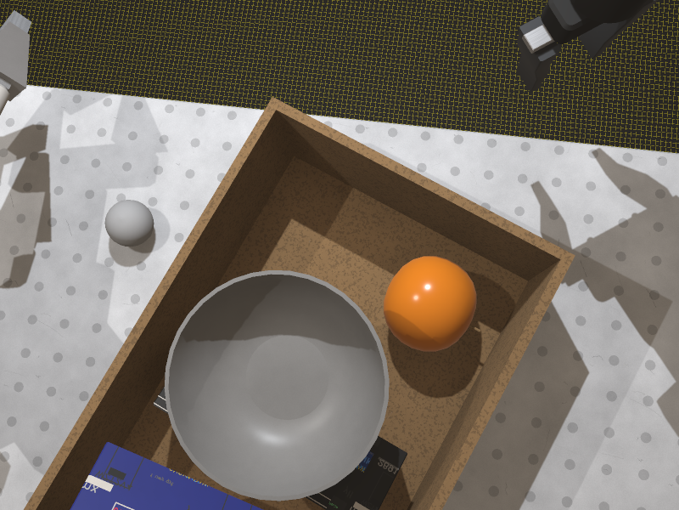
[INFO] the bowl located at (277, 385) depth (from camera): 0.549 meters.
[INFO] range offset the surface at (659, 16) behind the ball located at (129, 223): 1.016 meters.
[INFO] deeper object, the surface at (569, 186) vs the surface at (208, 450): The surface at (569, 186).
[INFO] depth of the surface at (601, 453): 0.609 meters.
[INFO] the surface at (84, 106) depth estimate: 0.691 meters.
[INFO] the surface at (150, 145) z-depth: 0.680 meters.
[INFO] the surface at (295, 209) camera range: 0.658 meters.
